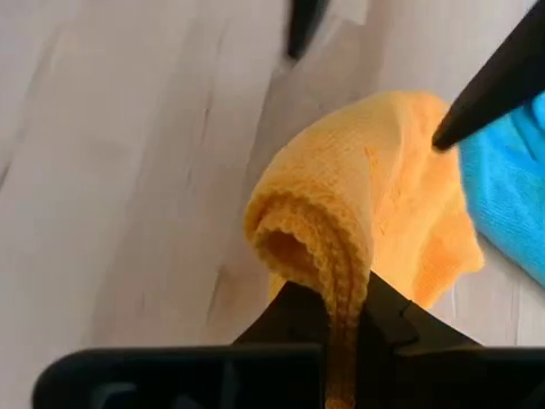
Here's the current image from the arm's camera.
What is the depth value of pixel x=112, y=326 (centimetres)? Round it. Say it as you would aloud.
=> fifteen centimetres
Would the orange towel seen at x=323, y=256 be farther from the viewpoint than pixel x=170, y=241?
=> no
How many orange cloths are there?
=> There is one orange cloth.
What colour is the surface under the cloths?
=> The surface is a pale, whitish wood colour.
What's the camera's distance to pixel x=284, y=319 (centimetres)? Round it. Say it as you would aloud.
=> seven centimetres
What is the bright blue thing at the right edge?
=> It is a piece of cloth that looks like a towel.
